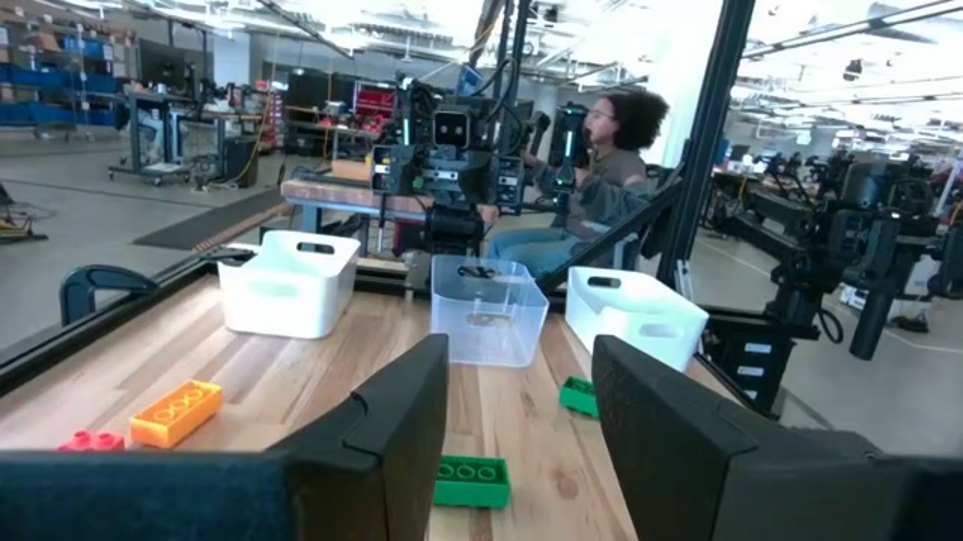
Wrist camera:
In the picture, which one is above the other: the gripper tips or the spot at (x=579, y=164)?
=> the spot at (x=579, y=164)
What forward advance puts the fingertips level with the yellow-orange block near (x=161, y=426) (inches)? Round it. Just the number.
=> 8
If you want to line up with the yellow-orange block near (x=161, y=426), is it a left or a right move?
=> left
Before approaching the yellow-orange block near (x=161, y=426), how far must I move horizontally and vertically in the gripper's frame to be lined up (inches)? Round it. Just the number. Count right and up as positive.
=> [-10, -7]
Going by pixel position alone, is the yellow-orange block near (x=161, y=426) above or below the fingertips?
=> below
